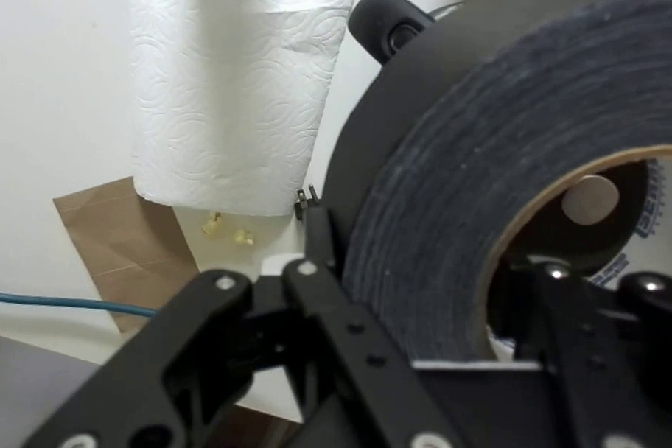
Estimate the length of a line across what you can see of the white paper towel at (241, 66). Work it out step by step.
Actual span ~ 17.1 cm
Edge pixels: (132, 66), (333, 66)
Apparent span = 333 - 132 = 201 px
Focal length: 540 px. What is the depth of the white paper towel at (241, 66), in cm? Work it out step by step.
Distance = focal length * actual span / apparent span = 540 * 17.1 / 201 = 45.9 cm
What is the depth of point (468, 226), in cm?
12.3
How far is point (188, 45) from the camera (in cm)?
44.1
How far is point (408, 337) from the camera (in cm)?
13.5
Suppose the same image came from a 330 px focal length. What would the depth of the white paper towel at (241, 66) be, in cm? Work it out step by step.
Distance = focal length * actual span / apparent span = 330 * 17.1 / 201 = 28.1 cm
